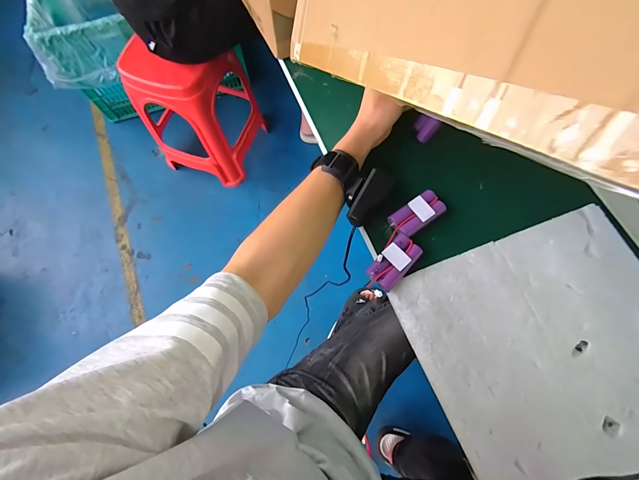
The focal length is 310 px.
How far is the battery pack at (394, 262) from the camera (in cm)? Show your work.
Opposite edges: (416, 244), (377, 286)
True span ≈ 6.8 cm
Apparent span = sqrt((416 - 377)^2 + (286 - 244)^2) = 57 px
Depth = focal length * true span / apparent span = 310 * 6.8 / 57 = 37.0 cm
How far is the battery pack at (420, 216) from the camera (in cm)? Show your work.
Opposite edges: (392, 228), (436, 196)
True span ≈ 6.9 cm
Apparent span = sqrt((436 - 392)^2 + (228 - 196)^2) = 54 px
Depth = focal length * true span / apparent span = 310 * 6.9 / 54 = 39.6 cm
